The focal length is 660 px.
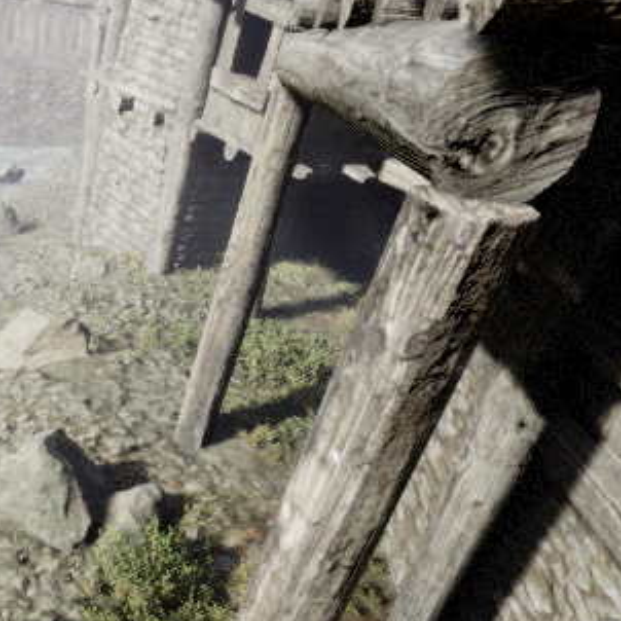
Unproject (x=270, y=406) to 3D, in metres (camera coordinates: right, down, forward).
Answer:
(-0.59, 1.32, 9.04)

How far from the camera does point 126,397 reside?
835cm

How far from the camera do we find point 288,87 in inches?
224

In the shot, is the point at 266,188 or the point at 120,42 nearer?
the point at 266,188

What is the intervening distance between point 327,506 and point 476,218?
3.96ft

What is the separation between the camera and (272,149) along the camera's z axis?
640 centimetres

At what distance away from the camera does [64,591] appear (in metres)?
5.45

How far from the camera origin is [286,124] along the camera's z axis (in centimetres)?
630

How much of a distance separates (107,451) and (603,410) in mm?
5156

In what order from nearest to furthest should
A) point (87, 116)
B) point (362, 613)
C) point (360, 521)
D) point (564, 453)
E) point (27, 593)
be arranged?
point (360, 521) < point (564, 453) < point (27, 593) < point (362, 613) < point (87, 116)

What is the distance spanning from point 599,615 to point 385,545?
3.20 meters

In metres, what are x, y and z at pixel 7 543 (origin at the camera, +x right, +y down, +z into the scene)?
(-2.81, 2.15, 5.80)

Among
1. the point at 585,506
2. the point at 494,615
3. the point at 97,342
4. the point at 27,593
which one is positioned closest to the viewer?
the point at 585,506

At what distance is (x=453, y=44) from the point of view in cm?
232

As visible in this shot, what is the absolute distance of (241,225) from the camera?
22.2 feet

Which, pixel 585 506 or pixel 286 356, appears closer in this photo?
pixel 585 506

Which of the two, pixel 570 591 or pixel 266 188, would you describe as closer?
pixel 570 591

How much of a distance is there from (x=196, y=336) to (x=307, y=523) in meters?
7.97

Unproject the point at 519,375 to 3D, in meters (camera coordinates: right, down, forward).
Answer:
(1.45, 0.46, 4.83)

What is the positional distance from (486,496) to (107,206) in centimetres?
1056

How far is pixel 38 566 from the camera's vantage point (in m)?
5.62

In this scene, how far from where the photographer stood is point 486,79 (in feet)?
6.99

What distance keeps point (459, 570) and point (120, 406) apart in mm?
4625
